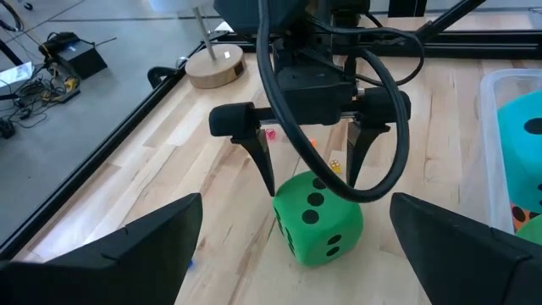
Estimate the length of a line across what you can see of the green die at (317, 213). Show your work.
True size ≈ 9.8 cm
Endpoints: (297, 175), (340, 255)
Size in the image = √((340 - 297)² + (255 - 175)²) = 91 px
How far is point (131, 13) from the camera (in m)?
3.983
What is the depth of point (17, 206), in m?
1.819
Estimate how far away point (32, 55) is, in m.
3.190
